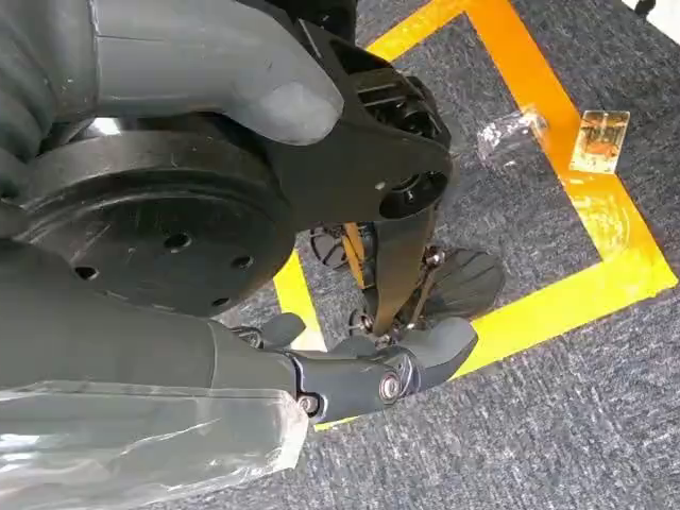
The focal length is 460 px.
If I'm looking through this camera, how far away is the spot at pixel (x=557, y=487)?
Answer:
0.536m
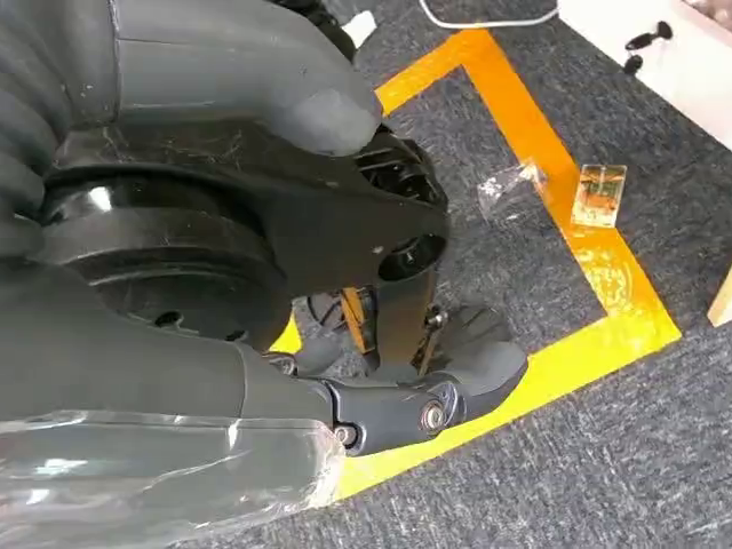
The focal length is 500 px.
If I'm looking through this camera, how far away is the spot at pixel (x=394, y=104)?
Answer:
0.834m
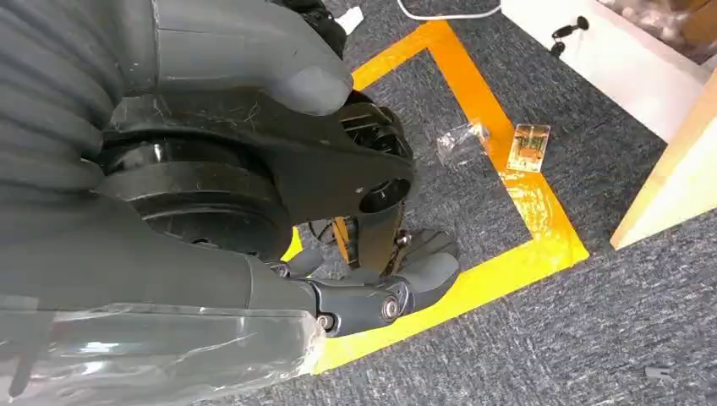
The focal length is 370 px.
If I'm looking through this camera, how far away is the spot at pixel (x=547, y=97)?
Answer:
0.659m
